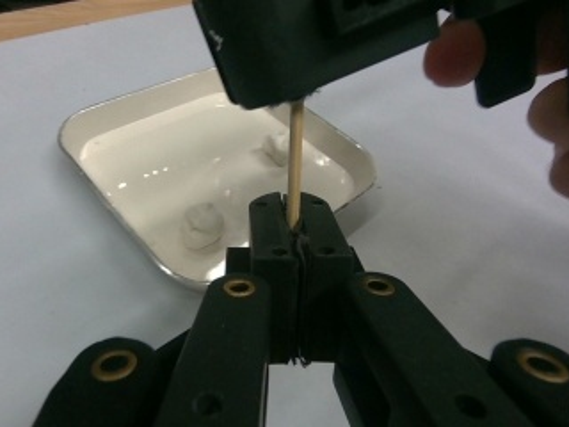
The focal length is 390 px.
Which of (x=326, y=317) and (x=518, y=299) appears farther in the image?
(x=518, y=299)

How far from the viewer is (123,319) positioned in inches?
6.58

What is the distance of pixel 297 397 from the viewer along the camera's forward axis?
0.532 ft

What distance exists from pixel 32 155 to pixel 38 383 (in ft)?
0.454

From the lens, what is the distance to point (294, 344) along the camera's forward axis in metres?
0.083

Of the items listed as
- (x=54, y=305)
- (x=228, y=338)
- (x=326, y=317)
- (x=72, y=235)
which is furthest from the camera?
(x=72, y=235)

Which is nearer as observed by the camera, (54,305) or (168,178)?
(54,305)

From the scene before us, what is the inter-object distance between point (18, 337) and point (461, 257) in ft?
0.755

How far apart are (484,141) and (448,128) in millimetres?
28

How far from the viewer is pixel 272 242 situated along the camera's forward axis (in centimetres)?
8.5

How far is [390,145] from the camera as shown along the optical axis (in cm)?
29.3

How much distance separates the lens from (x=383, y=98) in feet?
1.094

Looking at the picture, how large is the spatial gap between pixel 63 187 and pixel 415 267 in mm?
203

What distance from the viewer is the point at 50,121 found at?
24.1 centimetres

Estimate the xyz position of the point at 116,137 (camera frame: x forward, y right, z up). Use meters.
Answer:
(0.240, -0.108, 0.049)

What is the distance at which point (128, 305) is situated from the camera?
17.2 cm

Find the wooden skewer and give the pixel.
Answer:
[296, 152]

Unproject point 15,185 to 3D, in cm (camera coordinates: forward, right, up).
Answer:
(20.2, -15.1, 1.5)
